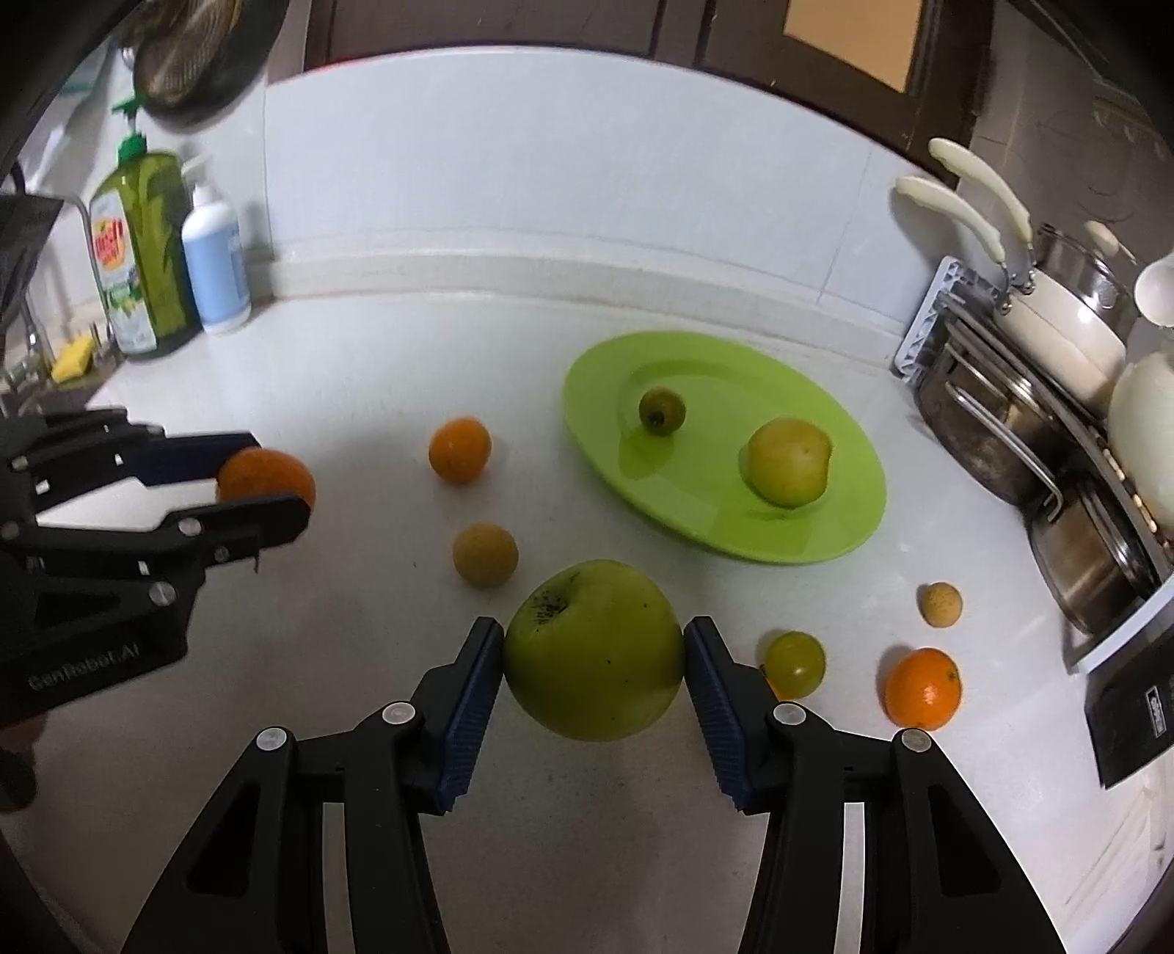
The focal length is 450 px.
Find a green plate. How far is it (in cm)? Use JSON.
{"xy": [690, 514], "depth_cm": 22.0}
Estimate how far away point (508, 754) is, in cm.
14.6
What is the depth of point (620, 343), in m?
0.32
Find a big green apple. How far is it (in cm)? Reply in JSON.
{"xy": [594, 649], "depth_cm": 10.0}
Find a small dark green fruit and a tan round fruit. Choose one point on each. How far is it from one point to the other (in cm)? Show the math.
Small dark green fruit: at (662, 410), depth: about 25.8 cm
Tan round fruit: at (483, 554), depth: about 18.2 cm
Difference across the image: about 11.3 cm
Depth difference = 25.8 - 18.2 = 7.6 cm
Distance = sqrt(difference across the image^2 + depth difference^2) = sqrt(11.3^2 + 7.6^2) = 13.6 cm
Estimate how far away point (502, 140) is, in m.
0.30
